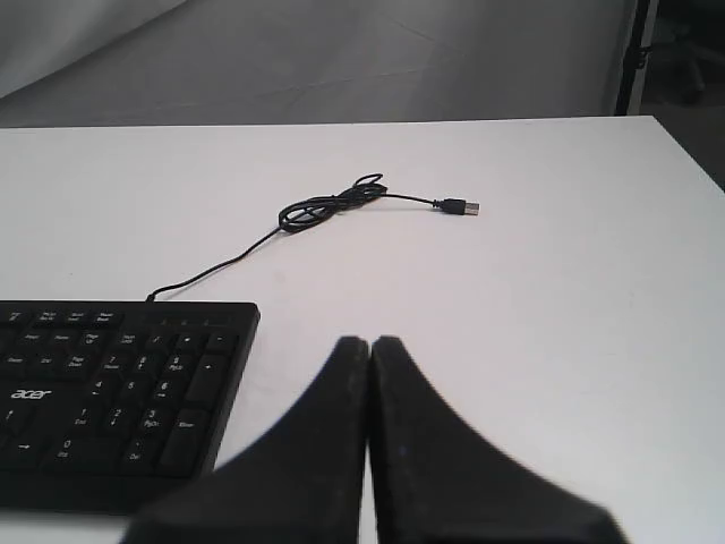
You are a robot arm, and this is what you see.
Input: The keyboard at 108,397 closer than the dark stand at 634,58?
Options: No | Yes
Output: Yes
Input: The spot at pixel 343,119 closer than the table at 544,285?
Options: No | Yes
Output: No
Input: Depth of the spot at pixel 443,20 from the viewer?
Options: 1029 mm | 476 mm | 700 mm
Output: 1029 mm
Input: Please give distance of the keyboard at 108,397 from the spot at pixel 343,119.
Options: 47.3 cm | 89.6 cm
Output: 89.6 cm
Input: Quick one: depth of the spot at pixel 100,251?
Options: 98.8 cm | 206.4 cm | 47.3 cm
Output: 47.3 cm
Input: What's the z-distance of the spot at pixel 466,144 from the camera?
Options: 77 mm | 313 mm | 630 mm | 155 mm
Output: 630 mm
